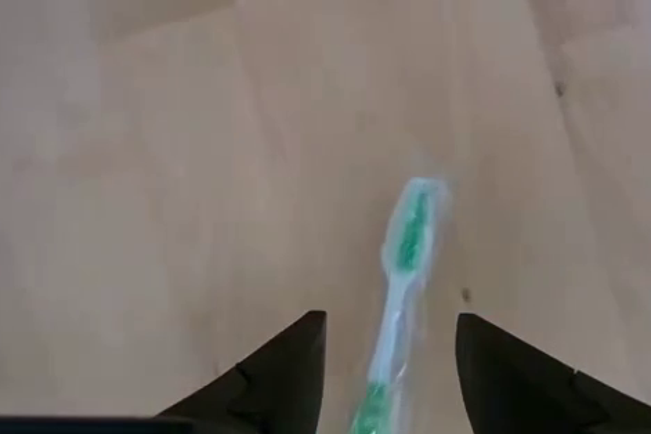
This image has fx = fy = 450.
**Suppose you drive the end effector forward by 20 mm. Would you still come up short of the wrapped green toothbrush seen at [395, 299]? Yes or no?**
Yes

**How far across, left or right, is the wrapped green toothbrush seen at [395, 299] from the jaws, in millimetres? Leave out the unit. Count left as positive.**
-5

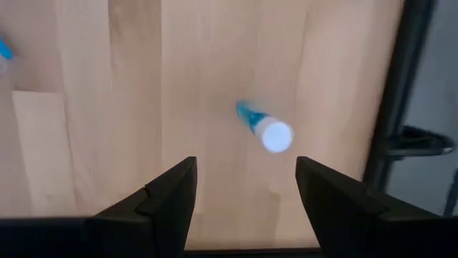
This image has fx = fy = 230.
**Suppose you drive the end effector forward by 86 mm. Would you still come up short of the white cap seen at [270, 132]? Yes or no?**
No

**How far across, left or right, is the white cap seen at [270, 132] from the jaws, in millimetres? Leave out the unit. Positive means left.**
-19

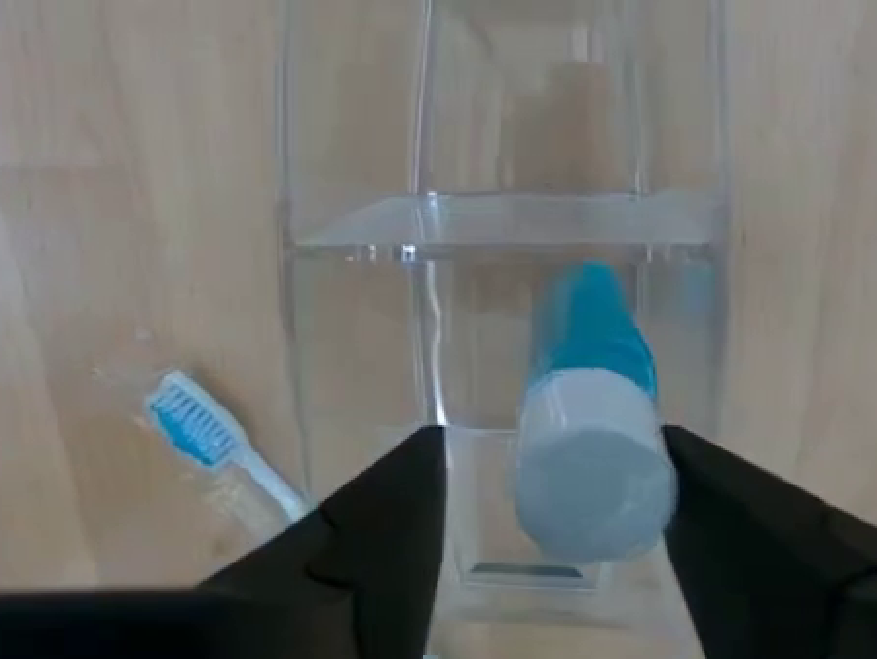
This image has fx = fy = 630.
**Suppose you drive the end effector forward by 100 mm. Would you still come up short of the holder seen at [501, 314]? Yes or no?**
No

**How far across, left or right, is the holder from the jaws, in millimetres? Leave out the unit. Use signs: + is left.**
+10

